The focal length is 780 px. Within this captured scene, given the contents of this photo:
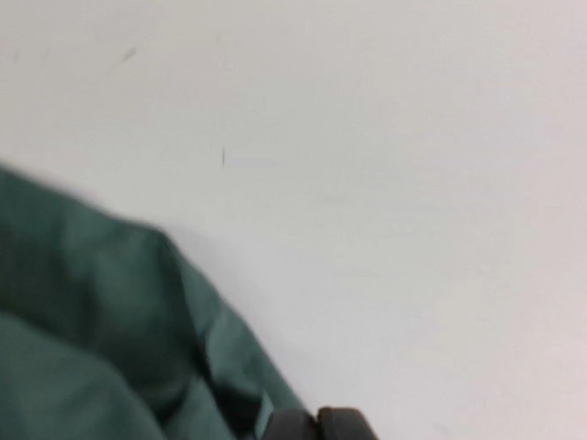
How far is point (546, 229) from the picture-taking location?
236 millimetres

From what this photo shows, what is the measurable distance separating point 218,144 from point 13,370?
0.094m

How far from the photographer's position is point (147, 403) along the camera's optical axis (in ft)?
0.750

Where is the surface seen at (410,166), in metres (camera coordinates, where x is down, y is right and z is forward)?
(-0.017, 0.037, 0.247)

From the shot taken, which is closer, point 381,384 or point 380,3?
point 381,384

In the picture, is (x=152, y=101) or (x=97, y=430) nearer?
(x=97, y=430)

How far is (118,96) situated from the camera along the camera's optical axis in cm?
26.7

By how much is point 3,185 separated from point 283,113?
0.093 meters

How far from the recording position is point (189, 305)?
0.234 metres

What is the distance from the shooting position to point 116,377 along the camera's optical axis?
0.754 ft

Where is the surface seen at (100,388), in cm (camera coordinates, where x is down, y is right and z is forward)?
(4.9, -5.6, 22.7)

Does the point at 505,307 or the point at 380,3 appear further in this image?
the point at 380,3

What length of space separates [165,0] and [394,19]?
81 mm

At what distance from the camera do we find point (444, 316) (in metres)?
0.229

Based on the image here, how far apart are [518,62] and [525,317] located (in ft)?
0.277

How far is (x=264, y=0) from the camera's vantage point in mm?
277

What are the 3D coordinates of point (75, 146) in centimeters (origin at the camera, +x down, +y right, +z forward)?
(-2.4, -7.2, 26.1)

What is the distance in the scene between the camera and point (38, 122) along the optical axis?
0.874ft

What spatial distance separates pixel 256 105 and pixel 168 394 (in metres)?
0.098

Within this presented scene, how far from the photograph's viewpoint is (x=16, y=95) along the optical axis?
272 mm

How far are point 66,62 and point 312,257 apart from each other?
0.369ft
